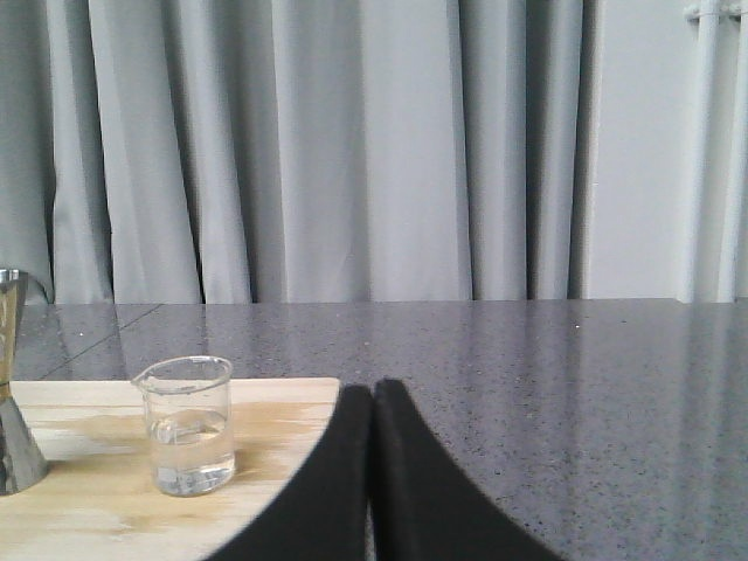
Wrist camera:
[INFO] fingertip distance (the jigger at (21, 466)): 28.7 cm
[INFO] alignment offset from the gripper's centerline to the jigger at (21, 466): 19.2 cm to the left, then 14.0 cm down
